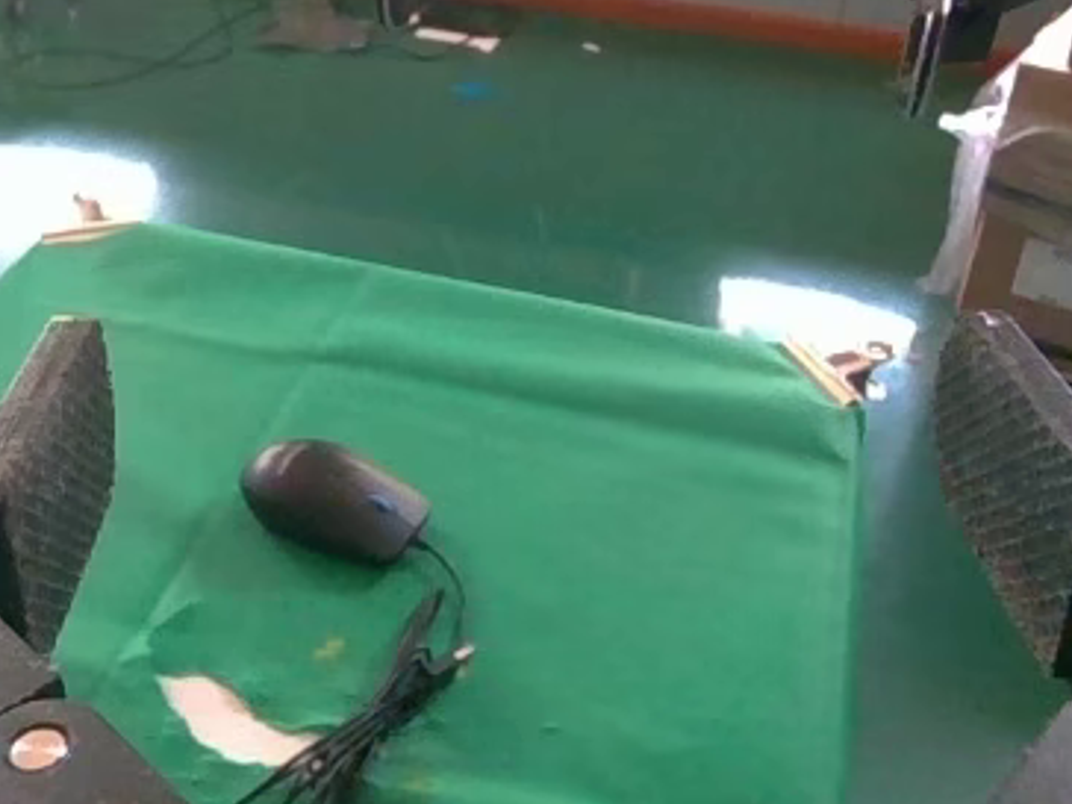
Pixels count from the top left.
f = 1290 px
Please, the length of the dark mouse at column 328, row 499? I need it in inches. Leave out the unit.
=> 3.9
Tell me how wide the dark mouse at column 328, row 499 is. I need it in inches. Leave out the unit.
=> 2.2
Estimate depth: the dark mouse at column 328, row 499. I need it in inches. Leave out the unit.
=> 27.5
